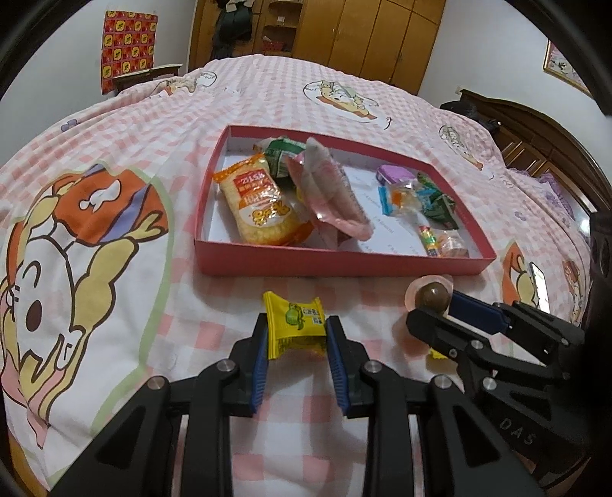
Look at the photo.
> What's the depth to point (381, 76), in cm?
It's 196.4 centimetres away.
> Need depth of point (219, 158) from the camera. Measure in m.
Maybe 0.192 metres.
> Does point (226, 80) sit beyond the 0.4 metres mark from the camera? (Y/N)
Y
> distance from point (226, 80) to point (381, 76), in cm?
About 249.7 centimetres.
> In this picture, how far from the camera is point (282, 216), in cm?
Roughly 14.9 centimetres from the viewpoint.
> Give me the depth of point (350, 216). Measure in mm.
Maybe 129 millimetres.
